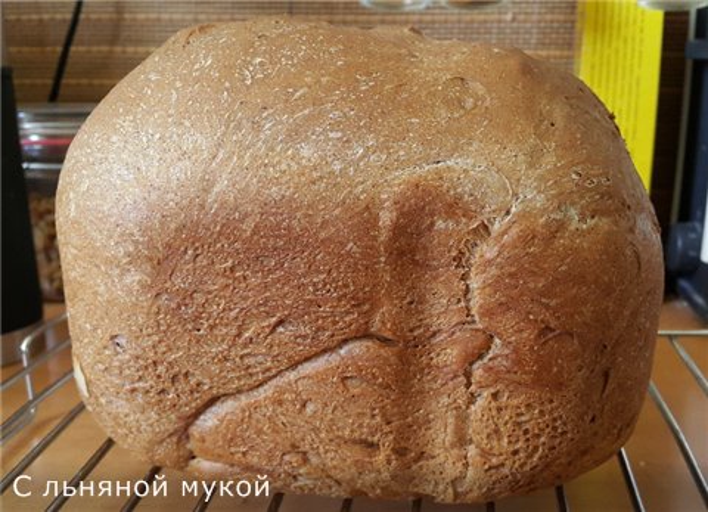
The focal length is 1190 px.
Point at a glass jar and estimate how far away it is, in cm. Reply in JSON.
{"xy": [44, 179], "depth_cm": 62.0}
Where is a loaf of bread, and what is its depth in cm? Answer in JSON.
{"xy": [359, 263], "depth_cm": 38.9}
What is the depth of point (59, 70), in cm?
66.9
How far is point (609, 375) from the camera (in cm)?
39.8
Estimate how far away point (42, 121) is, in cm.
61.0
